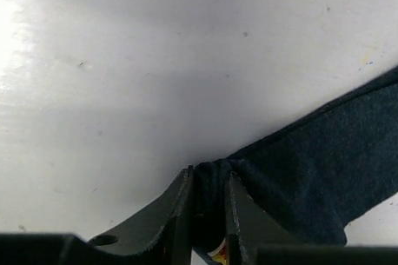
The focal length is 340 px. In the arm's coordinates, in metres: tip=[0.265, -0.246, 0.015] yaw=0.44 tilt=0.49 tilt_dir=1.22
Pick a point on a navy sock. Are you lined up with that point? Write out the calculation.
Navy sock: at (365, 148)
Spot straight below the gripper: (211, 178)
Error right in the image ≈ 0.084 m
Error up in the image ≈ -0.003 m
Image right, in the arm's axes = (cos(yaw), sin(yaw)) = (cos(0.44), sin(0.44)) = (0.905, 0.426)
Image up, in the arm's axes = (-sin(yaw), cos(yaw)) = (-0.426, 0.905)
Move = error right × image right + error up × image up = 0.084 × (0.905, 0.426) + (-0.003) × (-0.426, 0.905) = (0.077, 0.033) m
Target = tip + move = (0.265, -0.246) + (0.077, 0.033) = (0.342, -0.213) m
Distance to move = √(0.077² + 0.033²) = 0.084 m
Lined up (within 0.02 m)? 0.084 ≥ 0.02, so no
